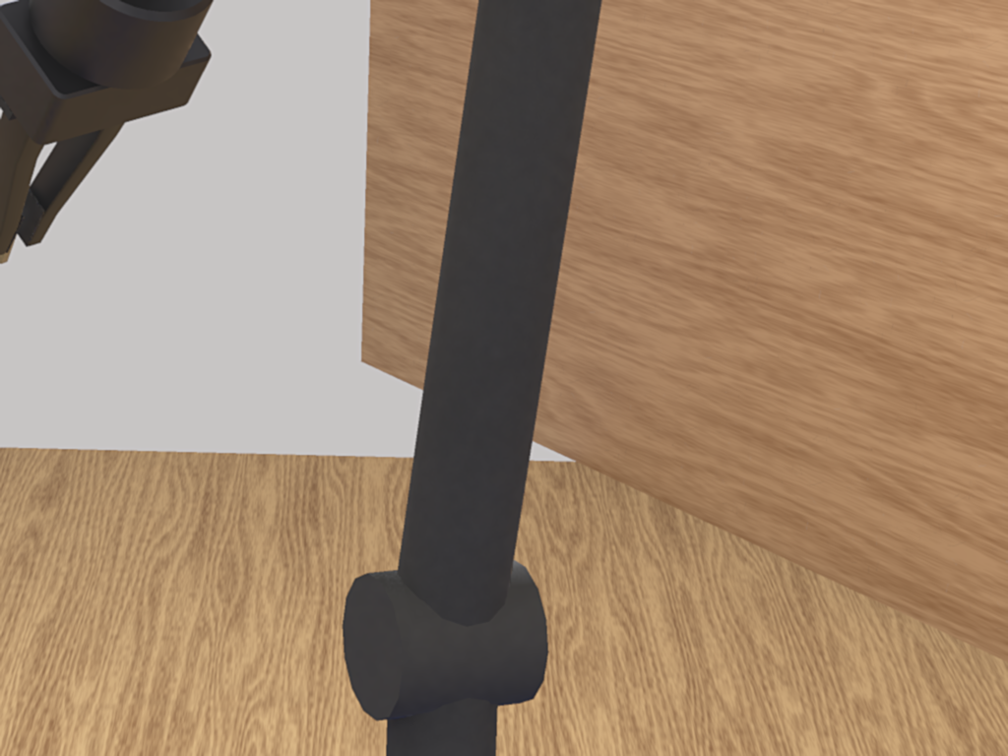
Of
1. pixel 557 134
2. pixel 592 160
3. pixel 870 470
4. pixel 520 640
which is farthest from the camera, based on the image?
pixel 592 160

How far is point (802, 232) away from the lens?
5.309 metres

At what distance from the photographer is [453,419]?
126.7 centimetres

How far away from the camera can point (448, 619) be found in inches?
51.13

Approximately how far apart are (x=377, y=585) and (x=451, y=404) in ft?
0.264

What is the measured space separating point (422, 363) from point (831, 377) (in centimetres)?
125.7

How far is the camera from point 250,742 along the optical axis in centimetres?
453.4

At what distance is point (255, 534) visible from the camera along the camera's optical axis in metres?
5.454

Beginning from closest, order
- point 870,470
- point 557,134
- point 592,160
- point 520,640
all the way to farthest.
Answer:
point 557,134
point 520,640
point 870,470
point 592,160

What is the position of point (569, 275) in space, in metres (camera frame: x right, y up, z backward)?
(0.106, 0.166, -5.905)

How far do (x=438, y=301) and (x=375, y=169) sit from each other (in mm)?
5220

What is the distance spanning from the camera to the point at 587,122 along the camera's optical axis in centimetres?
581.6

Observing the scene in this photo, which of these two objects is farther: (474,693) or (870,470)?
(870,470)

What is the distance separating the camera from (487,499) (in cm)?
127.9

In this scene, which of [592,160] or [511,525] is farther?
[592,160]

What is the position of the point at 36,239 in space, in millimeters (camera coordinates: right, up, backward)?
(-222, 66, -1744)

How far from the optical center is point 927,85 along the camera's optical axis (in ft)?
16.443

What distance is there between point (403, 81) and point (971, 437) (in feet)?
5.541

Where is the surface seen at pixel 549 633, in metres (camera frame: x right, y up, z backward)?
(0.063, -0.350, -5.019)

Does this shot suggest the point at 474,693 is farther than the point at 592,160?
No

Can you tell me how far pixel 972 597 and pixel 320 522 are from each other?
3.455 ft

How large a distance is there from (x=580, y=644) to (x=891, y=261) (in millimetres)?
699

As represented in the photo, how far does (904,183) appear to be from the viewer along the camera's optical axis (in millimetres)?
5079
